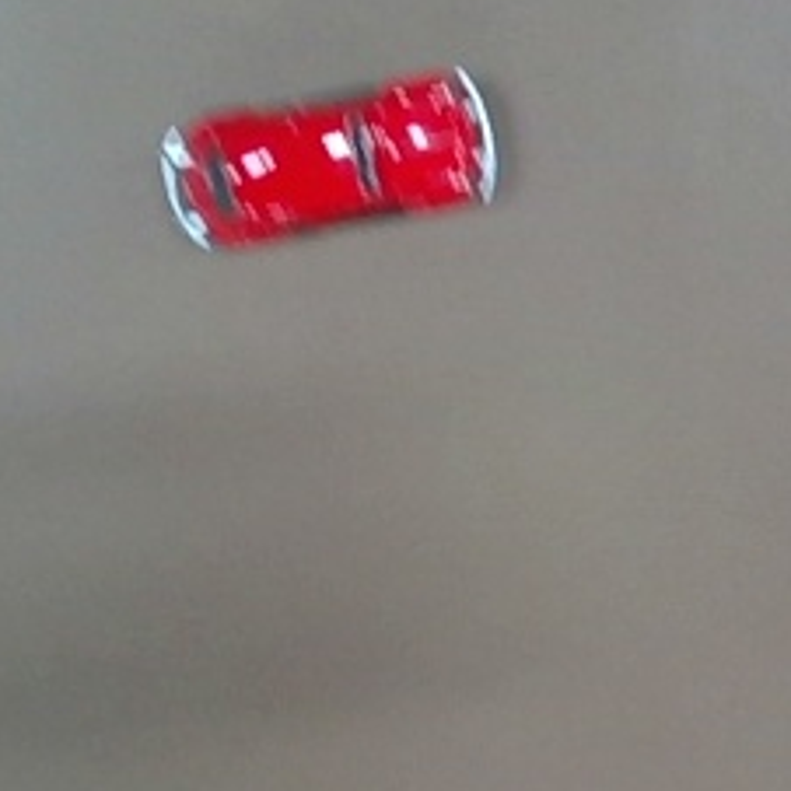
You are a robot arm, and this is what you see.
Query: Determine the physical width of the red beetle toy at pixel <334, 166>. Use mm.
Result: 41 mm
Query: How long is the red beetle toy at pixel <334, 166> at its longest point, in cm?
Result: 11.9 cm
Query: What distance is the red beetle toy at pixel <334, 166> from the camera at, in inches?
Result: 18.7 in
